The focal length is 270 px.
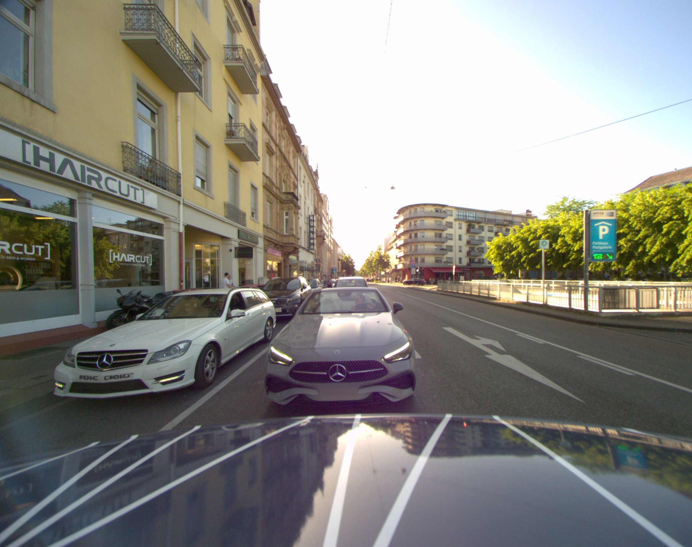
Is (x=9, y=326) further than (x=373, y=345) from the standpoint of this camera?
Yes

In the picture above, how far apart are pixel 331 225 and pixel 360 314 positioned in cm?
6739

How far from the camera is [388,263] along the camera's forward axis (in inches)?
3103

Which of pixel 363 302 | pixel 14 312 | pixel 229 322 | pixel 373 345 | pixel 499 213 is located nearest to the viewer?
pixel 373 345

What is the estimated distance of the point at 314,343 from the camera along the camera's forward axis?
326 centimetres

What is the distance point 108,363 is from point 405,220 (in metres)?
64.7

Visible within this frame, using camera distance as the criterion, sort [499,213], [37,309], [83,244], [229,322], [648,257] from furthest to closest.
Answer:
[499,213] → [648,257] → [83,244] → [37,309] → [229,322]

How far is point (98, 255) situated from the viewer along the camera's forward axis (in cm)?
3422

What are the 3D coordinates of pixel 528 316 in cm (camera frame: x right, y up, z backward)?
(796, -187, -1122)

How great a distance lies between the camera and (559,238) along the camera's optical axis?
2546 cm

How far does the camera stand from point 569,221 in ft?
83.4

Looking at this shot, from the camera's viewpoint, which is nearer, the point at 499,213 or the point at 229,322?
the point at 229,322

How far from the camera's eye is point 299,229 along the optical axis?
1232 inches

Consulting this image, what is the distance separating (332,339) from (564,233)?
28.8 meters

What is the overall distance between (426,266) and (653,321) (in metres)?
52.8

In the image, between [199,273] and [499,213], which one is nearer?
[199,273]

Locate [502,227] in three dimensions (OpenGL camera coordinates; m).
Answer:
(41.91, 12.20, -69.64)

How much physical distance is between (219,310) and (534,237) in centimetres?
3177

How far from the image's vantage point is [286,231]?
25615 mm

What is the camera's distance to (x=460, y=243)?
209ft

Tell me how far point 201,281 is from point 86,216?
29.5ft

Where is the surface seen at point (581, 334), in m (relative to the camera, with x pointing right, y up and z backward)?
(6.87, -1.79, -7.40)

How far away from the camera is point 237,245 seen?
15318 mm
